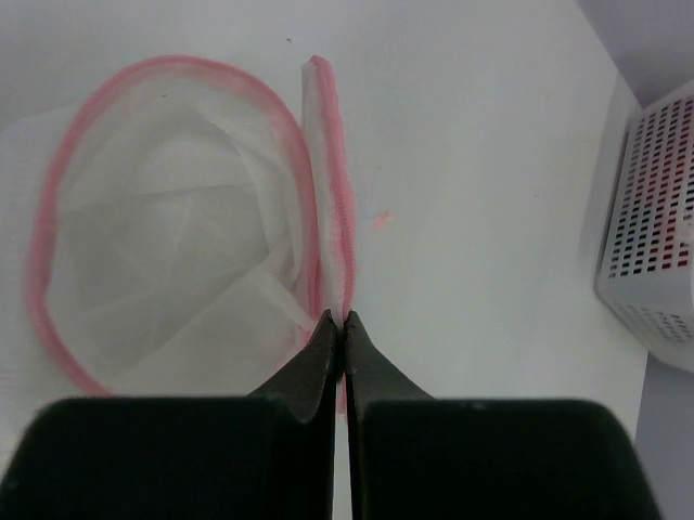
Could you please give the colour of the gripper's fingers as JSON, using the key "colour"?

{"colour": "black"}

For this image, is the camera closer to pixel 534,121 or not, when compared with the spot near 163,233?

No.

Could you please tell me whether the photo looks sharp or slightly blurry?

Slightly blurry

How far is it from pixel 179,406 over to the spot near 163,233?

211 mm.

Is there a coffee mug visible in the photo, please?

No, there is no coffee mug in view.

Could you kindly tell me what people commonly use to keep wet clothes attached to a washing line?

Clothes pegs

